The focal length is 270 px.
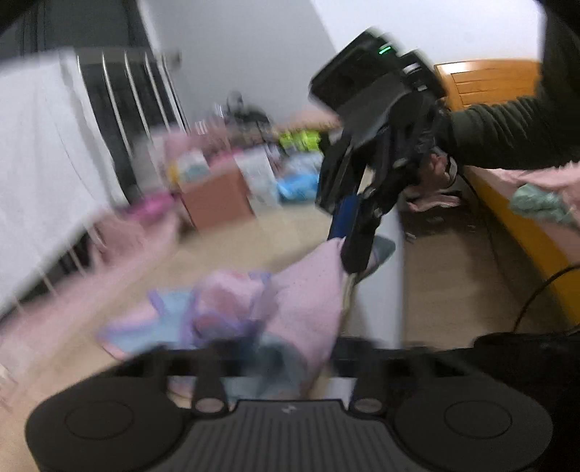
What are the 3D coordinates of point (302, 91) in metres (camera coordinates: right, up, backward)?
(0.052, 0.728, -0.973)

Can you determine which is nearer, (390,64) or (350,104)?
(390,64)

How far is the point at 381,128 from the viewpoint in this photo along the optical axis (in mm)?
176

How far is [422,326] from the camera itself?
0.956 meters

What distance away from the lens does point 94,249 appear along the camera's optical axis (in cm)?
67.7

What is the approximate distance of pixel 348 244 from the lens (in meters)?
0.153

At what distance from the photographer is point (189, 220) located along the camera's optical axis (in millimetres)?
733

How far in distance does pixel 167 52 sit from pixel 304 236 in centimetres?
143.0

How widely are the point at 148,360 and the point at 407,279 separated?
52.08 inches

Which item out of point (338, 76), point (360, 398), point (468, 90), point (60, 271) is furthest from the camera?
point (468, 90)

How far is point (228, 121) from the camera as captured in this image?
745mm

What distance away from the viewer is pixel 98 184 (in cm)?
67.5

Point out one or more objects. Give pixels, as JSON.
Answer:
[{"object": "green cloth", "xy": [540, 203]}]

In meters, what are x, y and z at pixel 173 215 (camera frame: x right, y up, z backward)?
(-0.331, 0.142, -0.718)

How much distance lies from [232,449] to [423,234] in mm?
1761

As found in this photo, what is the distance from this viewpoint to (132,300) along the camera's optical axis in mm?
399

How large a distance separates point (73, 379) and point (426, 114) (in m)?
0.437

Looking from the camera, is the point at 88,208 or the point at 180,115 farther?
the point at 180,115
